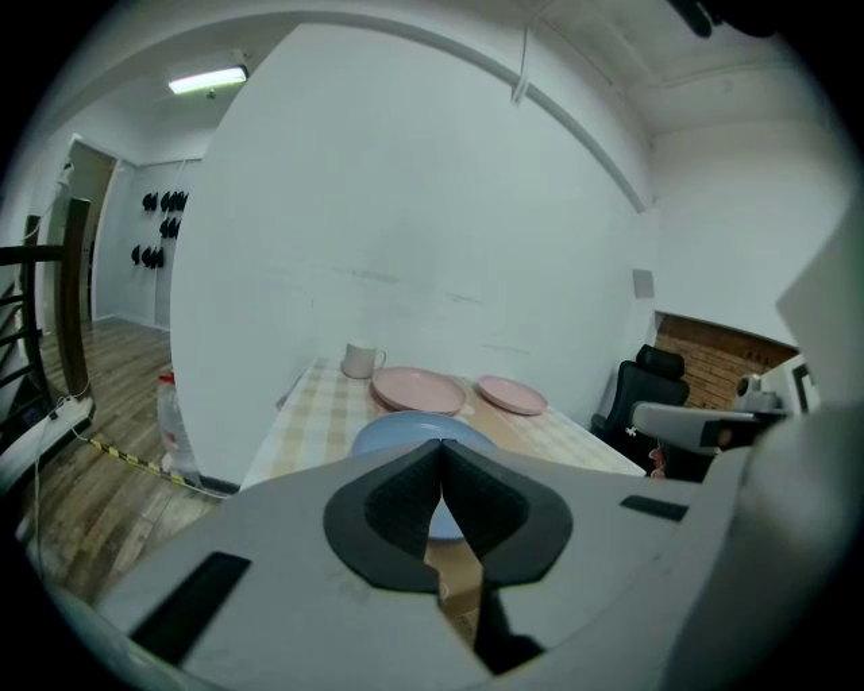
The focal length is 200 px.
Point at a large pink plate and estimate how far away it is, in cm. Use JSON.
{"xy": [402, 388], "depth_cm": 55.3}
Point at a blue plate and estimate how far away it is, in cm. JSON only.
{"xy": [397, 428], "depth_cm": 35.1}
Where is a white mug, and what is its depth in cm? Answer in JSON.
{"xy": [358, 366], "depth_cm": 52.4}
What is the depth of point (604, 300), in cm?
100.7
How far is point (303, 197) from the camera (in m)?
0.46
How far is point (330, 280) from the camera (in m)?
0.55
